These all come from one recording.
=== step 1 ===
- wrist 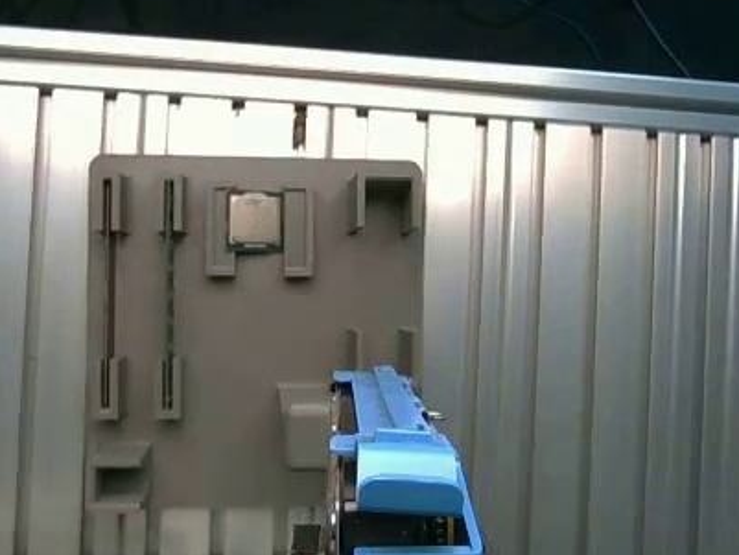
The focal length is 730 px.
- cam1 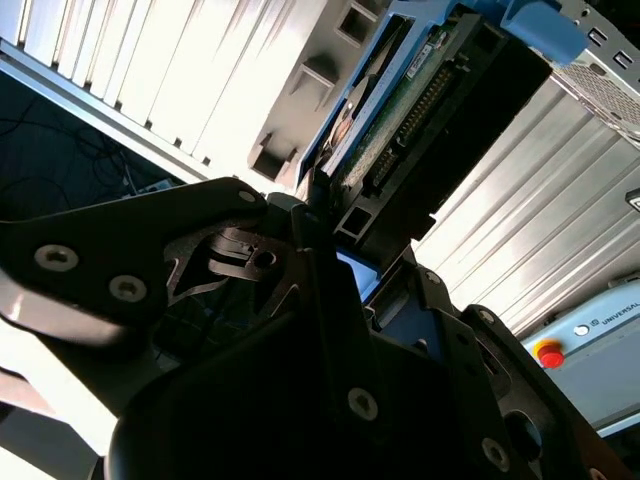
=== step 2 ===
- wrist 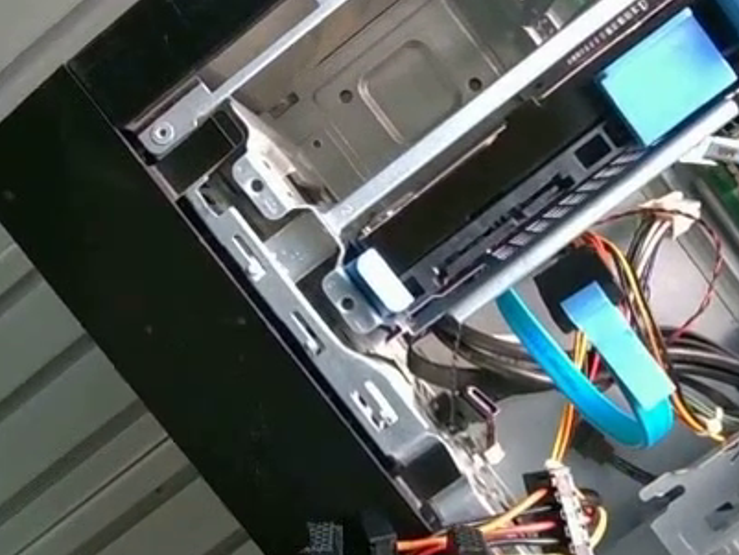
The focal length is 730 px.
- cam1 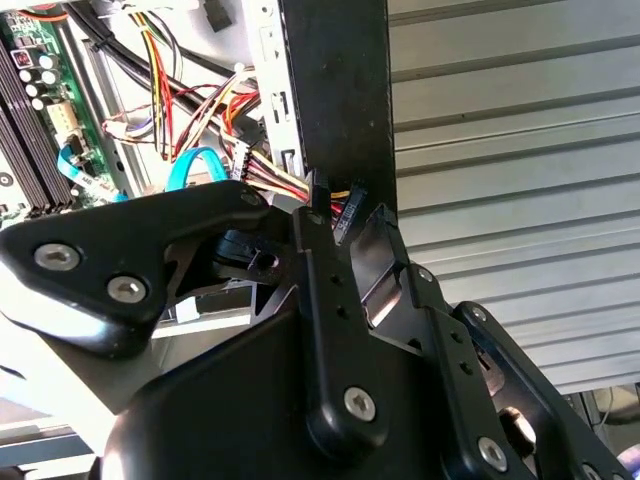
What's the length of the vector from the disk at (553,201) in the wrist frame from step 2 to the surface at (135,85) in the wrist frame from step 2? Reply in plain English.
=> The distance is about 4.0 inches.
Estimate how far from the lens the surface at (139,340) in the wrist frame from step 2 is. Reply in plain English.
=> The surface at (139,340) in the wrist frame from step 2 sits about 6.5 inches away.
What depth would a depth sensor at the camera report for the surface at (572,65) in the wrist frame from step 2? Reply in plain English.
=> The depth is 6.9 inches.
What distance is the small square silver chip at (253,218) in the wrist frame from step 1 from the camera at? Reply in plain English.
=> I'd say 17.6 inches.
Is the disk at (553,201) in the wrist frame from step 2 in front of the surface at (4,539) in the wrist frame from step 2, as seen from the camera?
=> Yes.
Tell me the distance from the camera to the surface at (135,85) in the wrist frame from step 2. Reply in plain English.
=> Close to 6.2 inches.
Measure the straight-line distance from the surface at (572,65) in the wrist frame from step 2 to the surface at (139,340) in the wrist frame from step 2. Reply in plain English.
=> approx 4.8 inches
